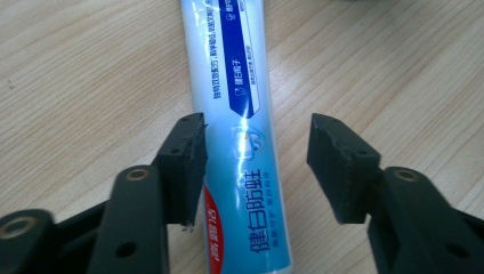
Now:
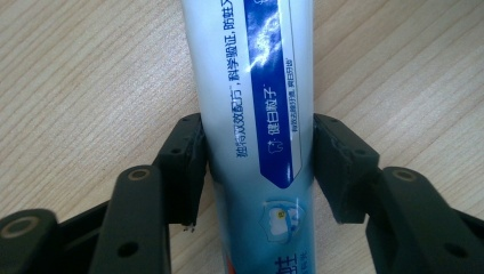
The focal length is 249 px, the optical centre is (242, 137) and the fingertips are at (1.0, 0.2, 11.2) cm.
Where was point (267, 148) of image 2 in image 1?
[234, 93]
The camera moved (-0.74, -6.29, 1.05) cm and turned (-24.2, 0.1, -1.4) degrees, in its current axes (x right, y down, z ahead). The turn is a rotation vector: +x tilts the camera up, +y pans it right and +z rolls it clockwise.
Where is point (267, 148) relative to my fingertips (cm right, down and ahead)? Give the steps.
In image 1: (234, 93)
Lens distortion: small
With the camera's turn undone = (234, 93) rotated by (24.2, -0.1, 1.4) degrees = (235, -33)
Shift in y = -33 − 148 = -181 px
Pixels from centre = -33 − 137 = -170 px
Depth = (focal length × move down − pixels from centre × move ahead) / shift = (249 × (-6.29) − (-170) × 1.05) / (-181) = (-1566.21 − (-178.5)) / (-181) = -1387.71 / (-181) = 7.7 cm
Right of the camera = (x − centre x) × depth / focal length = (267 − 242) × 7.7 / 249 = 0.8 cm
Down from the camera = (y − centre y) × depth / focal length = (148 − 137) × 7.7 / 249 = 0.3 cm
Offset = (right, down, depth) − fingertips = (0.8, 0.3, 7.7) − (1.0, 0.2, 11.2) = (-0.2, 0.1, -3.5) cm
Is that point where the fingertips would close? maybe
